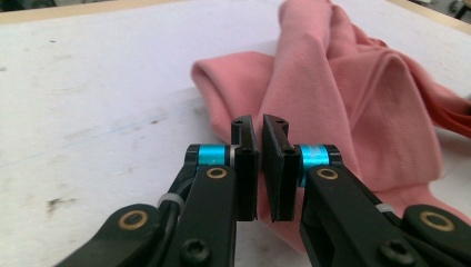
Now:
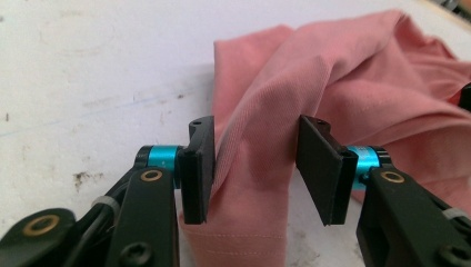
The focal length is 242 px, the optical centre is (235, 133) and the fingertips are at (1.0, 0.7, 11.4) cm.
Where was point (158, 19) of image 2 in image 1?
[140, 54]
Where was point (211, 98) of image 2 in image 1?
[185, 121]
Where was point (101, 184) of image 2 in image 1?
[73, 208]
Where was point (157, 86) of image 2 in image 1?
[133, 114]
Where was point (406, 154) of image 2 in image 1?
[370, 155]
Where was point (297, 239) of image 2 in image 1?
[260, 254]
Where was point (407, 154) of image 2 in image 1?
[372, 155]
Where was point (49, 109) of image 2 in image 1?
[34, 144]
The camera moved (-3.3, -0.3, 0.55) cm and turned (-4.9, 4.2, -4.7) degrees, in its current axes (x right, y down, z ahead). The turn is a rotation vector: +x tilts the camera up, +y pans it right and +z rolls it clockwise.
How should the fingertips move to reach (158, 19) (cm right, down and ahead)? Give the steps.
Same point in image 1: (140, 54)
Lens distortion: small
Without the rotation = (140, 54) rotated by (4.9, -4.2, 4.7) degrees = (123, 18)
Disparity in x = 123 - 158 = -35 px
Pixels from centre = 123 - 235 = -112 px
Depth = (focal length · move right - pixels from centre · move ahead) / disparity = (242 · (-3.3) - (-112) · 0.55) / (-35) = (-798.6 - (-61.6)) / (-35) = -737 / (-35) = 21.1 cm
Right of the camera = (x - centre x) · depth / focal length = (158 - 235) · 21.1 / 242 = -6.7 cm
Down from the camera = (y - centre y) · depth / focal length = (19 - 133) · 21.1 / 242 = -9.9 cm
From the fingertips = (right, down, depth) - fingertips = (-6.7, -9.9, 21.1) - (1.0, 0.7, 11.4) = (-7.7, -10.6, 9.7) cm
If I closed now, would that point be between the fingertips? no
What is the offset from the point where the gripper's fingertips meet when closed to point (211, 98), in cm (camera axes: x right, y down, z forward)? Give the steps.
Same point in image 1: (185, 121)
Lens distortion: small
Without the rotation = (185, 121) rotated by (4.9, -4.2, 4.7) degrees = (168, 95)
Disparity in x = 168 - 211 = -43 px
Pixels from centre = 168 - 235 = -67 px
Depth = (focal length · move right - pixels from centre · move ahead) / disparity = (242 · (-3.3) - (-67) · 0.55) / (-43) = (-798.6 - (-36.85)) / (-43) = -761.75 / (-43) = 17.7 cm
Right of the camera = (x - centre x) · depth / focal length = (211 - 235) · 17.7 / 242 = -1.8 cm
Down from the camera = (y - centre y) · depth / focal length = (98 - 133) · 17.7 / 242 = -2.6 cm
From the fingertips = (right, down, depth) - fingertips = (-1.8, -2.6, 17.7) - (1.0, 0.7, 11.4) = (-2.8, -3.3, 6.3) cm
If I closed now, would that point be between the fingertips? no
